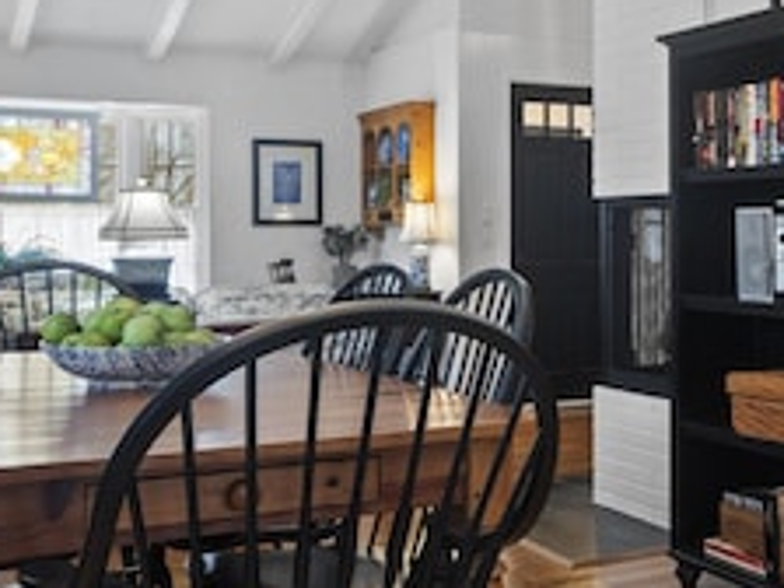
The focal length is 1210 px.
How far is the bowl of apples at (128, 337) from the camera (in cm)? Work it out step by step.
Edge pixels: (39, 342), (218, 342)
Real size ≈ 32.6 cm
Apparent size = 218 - 39 = 179 px
Distance from the camera = focal length * real size / apparent size = 1210 * 32.6 / 179 = 220.4 cm
